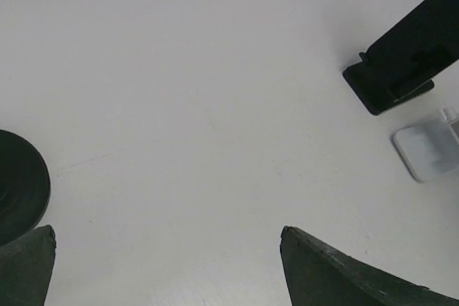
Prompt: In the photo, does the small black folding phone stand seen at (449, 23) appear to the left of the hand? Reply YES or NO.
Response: NO

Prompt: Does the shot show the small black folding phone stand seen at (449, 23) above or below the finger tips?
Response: Above.

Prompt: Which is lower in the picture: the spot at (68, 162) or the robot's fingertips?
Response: The robot's fingertips.

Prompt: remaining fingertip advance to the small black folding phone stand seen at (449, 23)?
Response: 0.299 meters.

